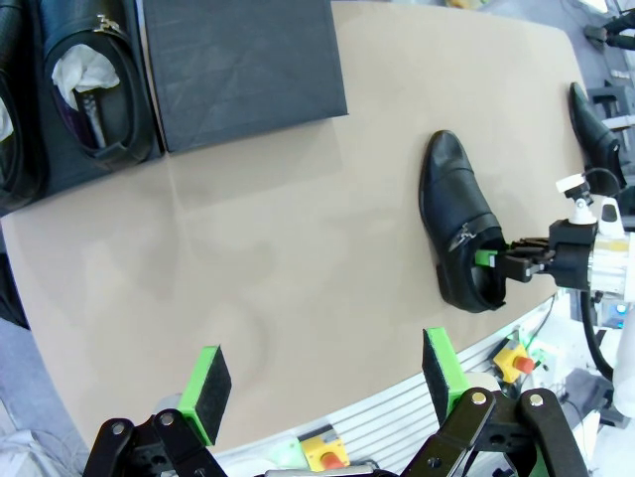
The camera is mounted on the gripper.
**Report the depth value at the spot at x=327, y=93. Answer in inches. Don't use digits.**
sixteen inches

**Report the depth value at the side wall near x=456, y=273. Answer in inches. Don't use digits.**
nineteen inches

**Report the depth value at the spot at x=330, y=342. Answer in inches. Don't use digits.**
nineteen inches

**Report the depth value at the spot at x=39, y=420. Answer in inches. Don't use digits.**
forty-two inches

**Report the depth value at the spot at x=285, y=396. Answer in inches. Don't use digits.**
nineteen inches

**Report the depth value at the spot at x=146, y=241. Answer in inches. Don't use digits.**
sixteen inches

